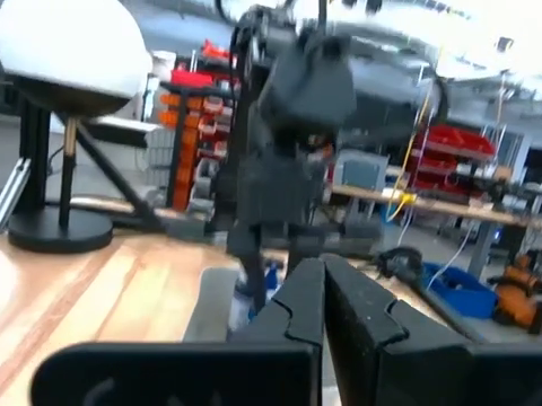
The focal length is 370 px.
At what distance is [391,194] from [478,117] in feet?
11.421

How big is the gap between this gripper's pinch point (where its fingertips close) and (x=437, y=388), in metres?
0.068

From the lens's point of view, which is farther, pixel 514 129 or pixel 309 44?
pixel 514 129

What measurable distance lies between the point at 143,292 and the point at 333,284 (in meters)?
0.471

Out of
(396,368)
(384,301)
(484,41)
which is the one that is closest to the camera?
(396,368)

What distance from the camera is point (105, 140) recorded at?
3.494m

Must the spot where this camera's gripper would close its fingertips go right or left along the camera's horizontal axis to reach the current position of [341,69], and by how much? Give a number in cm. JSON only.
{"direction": "right", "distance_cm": 3.6}

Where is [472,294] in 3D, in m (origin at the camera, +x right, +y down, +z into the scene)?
(1.372, 0.627, 2.417)

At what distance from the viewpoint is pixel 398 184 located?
2499 mm

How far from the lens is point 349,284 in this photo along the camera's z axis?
82 millimetres

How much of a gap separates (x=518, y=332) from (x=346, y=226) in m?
2.753

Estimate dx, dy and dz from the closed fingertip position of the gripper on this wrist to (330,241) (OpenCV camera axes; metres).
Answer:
(0.037, 0.015, 0.208)

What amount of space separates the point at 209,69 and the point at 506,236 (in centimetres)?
337.7

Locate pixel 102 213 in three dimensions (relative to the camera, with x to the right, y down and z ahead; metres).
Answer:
(-0.332, 0.022, 0.734)

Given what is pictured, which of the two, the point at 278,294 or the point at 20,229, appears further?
the point at 20,229

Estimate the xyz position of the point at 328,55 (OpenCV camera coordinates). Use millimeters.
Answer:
(41, -106, 263)

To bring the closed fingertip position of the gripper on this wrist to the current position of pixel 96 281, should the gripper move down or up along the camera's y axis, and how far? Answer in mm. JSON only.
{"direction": "down", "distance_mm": 90}

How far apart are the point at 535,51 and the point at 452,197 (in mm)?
2967

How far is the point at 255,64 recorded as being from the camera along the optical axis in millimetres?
315

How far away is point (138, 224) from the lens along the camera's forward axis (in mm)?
718

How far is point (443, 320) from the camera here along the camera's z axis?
577mm

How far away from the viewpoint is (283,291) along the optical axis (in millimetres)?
80

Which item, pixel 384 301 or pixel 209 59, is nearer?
pixel 384 301

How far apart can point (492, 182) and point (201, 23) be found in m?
3.902

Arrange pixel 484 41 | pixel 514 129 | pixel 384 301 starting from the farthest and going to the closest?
pixel 514 129 → pixel 484 41 → pixel 384 301

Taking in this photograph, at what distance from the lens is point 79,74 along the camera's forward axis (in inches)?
20.17

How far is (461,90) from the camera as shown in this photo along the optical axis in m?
4.893
